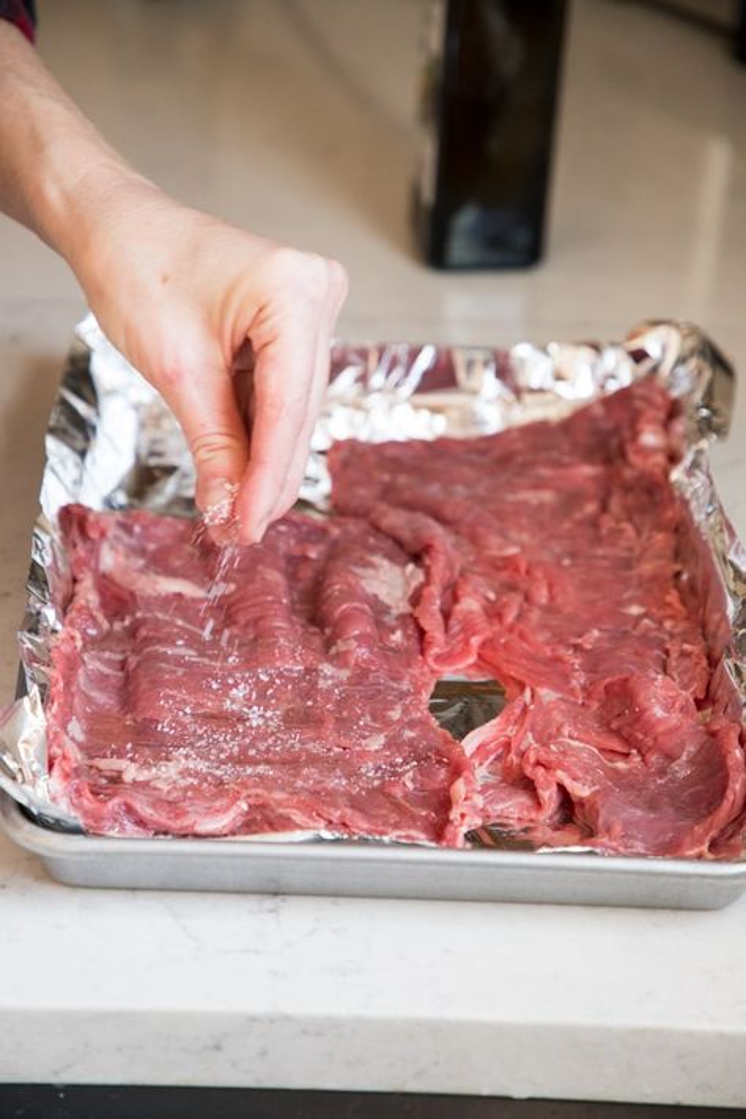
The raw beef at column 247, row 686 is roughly 14.5 centimetres across.
